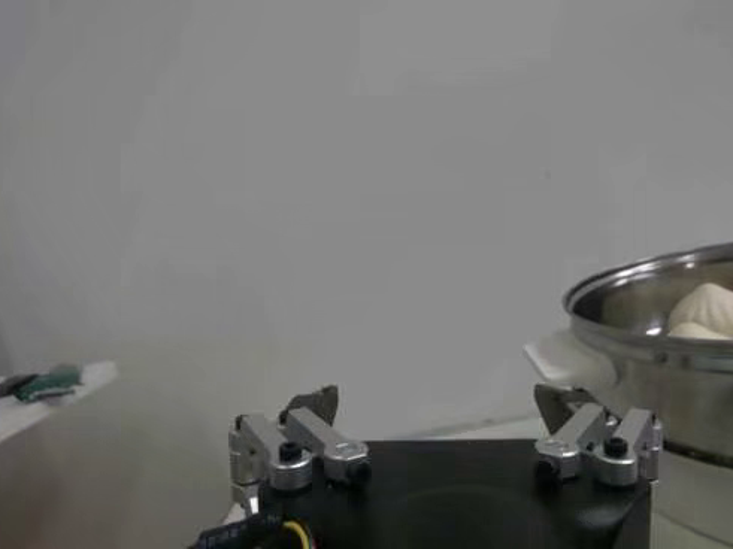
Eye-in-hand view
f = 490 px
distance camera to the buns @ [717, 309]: 38.9 centimeters
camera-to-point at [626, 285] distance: 45.0 centimeters
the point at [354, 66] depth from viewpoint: 63.1 centimeters
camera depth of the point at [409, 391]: 68.8 centimeters
